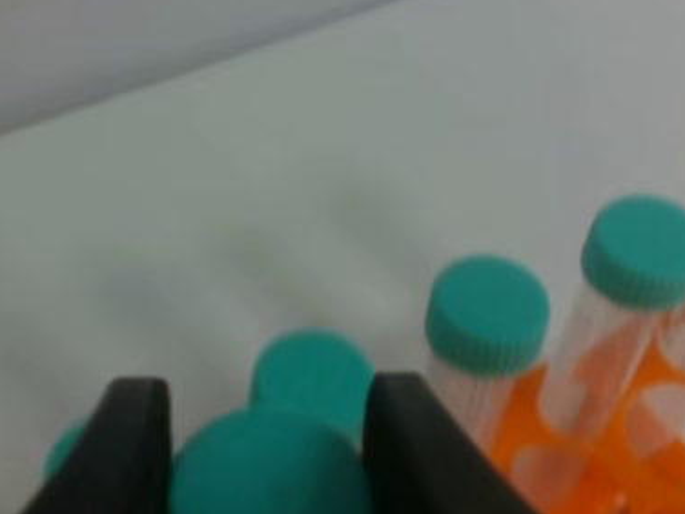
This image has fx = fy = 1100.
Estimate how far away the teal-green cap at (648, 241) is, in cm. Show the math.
True size: about 2.1 cm
Edge pixels: (625, 304), (664, 198)
Size in pixels = sqrt((664 - 625)^2 + (304 - 198)^2) = 113 px
Depth = focal length * true size / size in pixels = 1100 * 2.1 / 113 = 20.4 cm
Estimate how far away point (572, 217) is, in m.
0.349
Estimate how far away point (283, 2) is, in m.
0.396
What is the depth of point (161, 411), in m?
0.110
